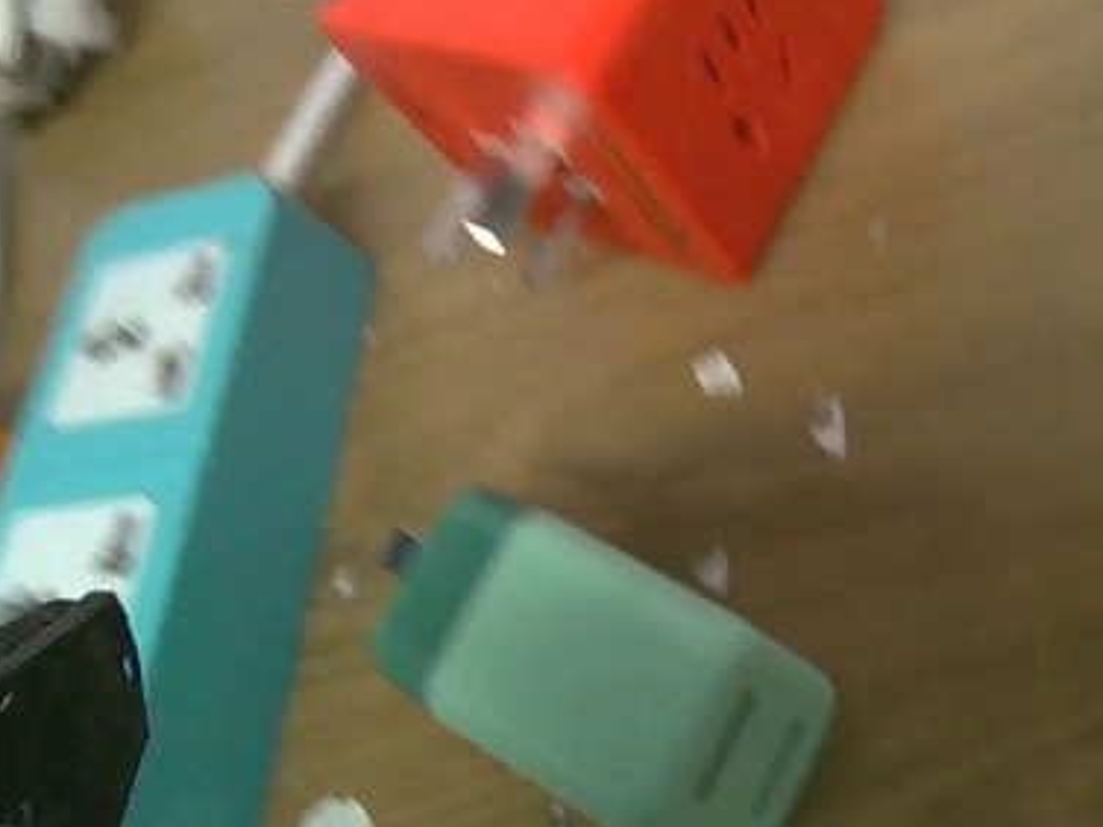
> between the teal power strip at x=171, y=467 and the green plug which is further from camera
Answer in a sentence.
The teal power strip is the more distant one.
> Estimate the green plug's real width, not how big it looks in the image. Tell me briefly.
Just about 2.6 centimeters.
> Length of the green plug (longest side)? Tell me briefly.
close to 5.6 centimeters
